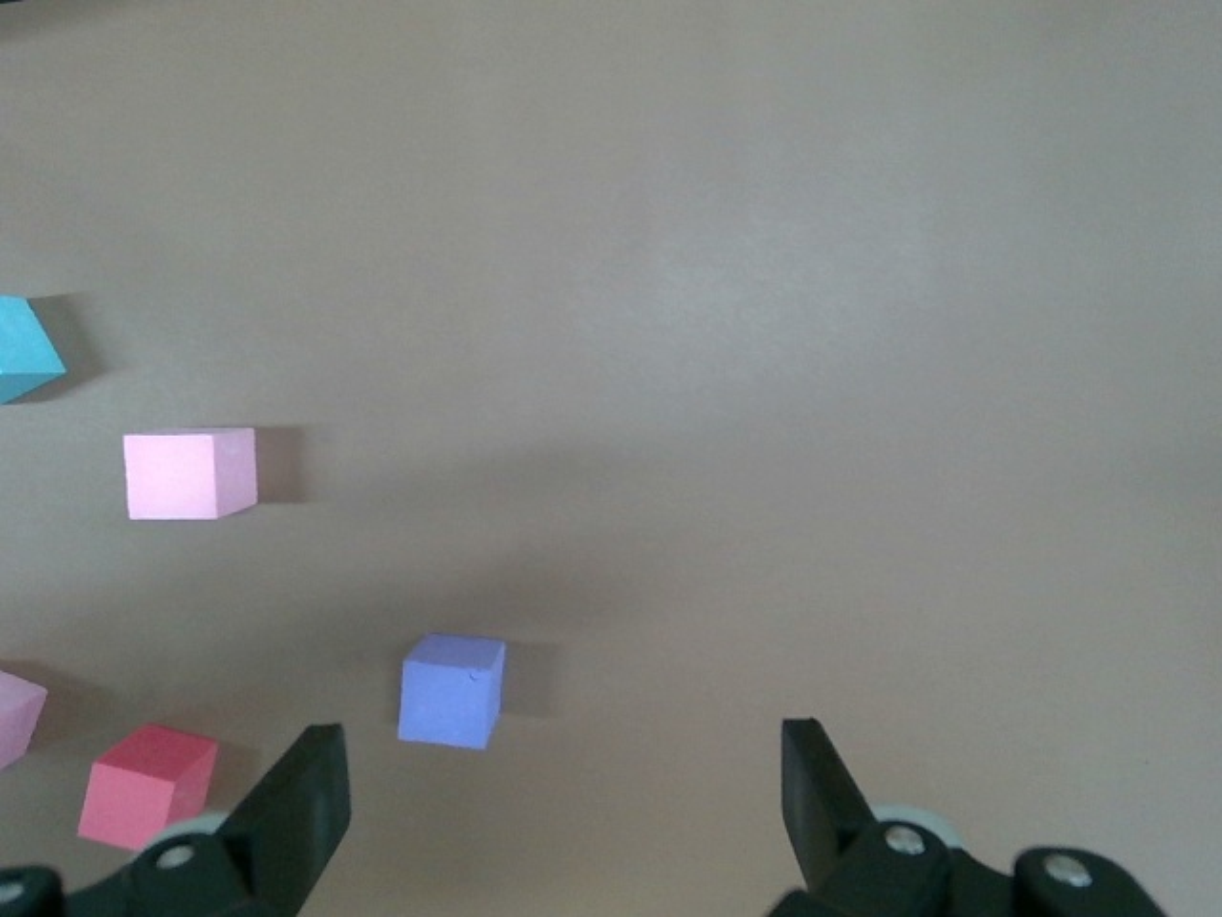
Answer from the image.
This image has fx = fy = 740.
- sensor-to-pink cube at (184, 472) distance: 19.6 inches
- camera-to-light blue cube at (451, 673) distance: 20.2 inches
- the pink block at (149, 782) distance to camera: 20.7 inches
